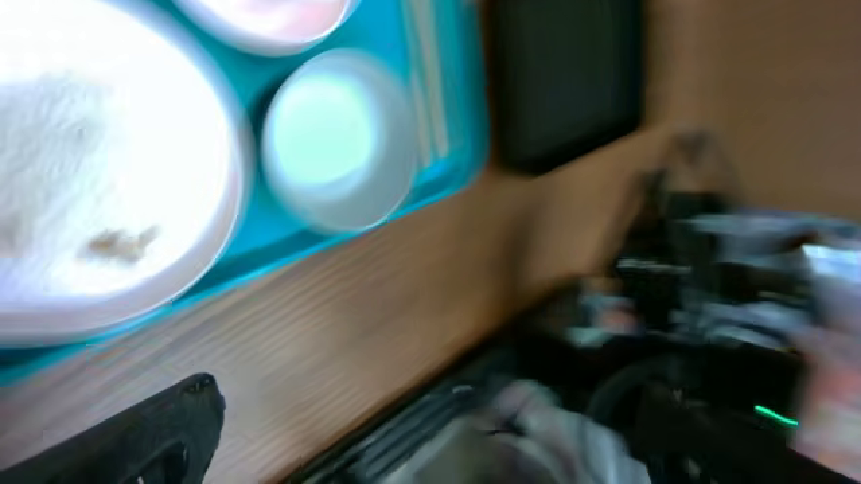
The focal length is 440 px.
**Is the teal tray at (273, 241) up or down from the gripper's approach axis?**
down

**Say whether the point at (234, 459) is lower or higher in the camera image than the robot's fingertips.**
lower

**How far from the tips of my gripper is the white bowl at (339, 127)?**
26.6 centimeters

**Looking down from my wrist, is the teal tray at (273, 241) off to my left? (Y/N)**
Y

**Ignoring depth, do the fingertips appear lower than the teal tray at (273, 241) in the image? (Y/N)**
Y

